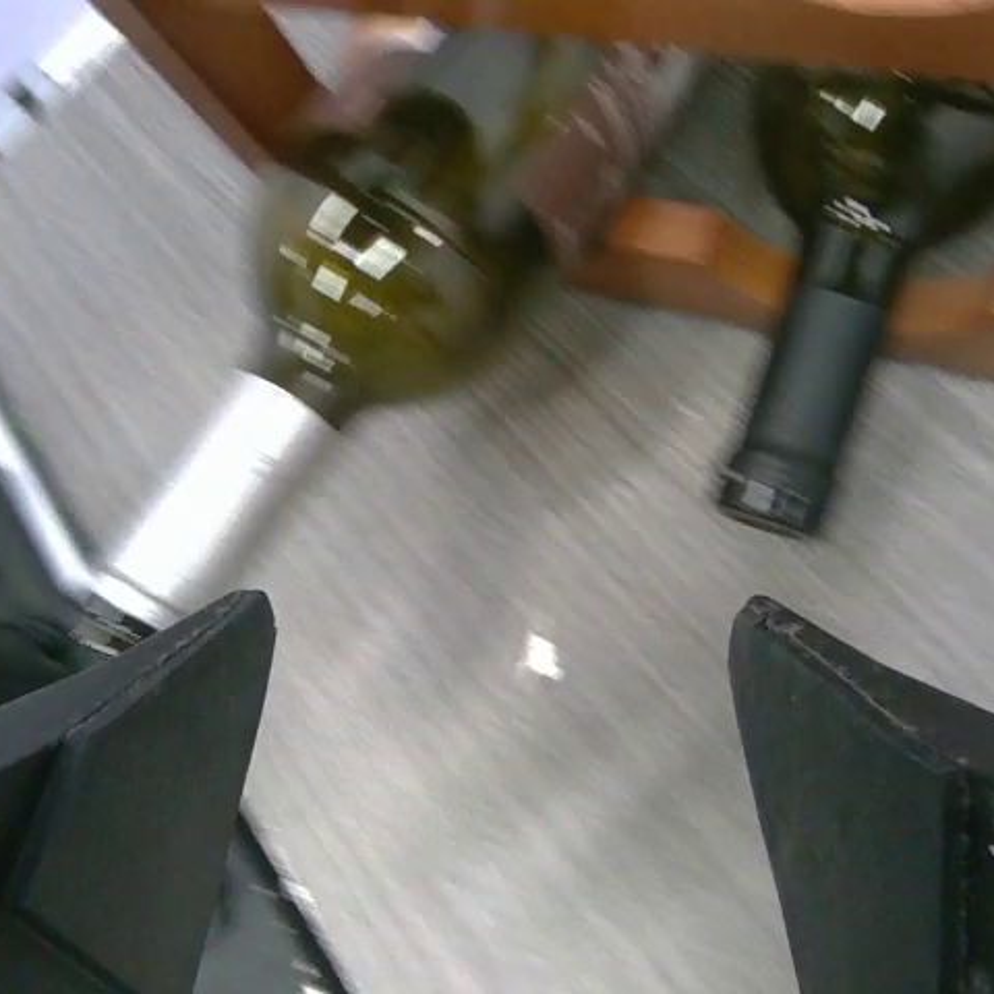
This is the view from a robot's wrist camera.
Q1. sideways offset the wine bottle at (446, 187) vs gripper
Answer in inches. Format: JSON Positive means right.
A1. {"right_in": -0.4}

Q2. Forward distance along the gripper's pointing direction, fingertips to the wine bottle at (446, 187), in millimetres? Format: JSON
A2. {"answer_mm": 98}

